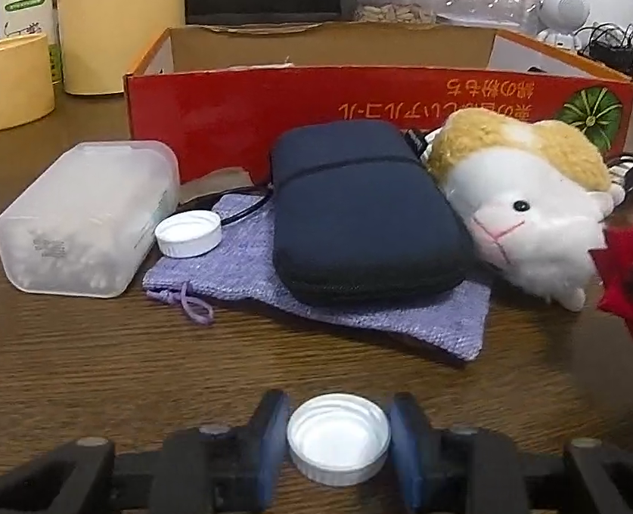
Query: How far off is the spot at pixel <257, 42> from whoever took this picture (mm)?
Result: 491mm
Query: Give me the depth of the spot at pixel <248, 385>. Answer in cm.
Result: 18.6cm
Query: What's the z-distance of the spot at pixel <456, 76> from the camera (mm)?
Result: 306mm
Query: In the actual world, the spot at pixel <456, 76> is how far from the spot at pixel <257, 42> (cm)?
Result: 24.7cm
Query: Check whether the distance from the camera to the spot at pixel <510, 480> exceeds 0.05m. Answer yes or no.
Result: yes
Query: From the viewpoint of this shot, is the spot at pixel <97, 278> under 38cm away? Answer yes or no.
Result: yes
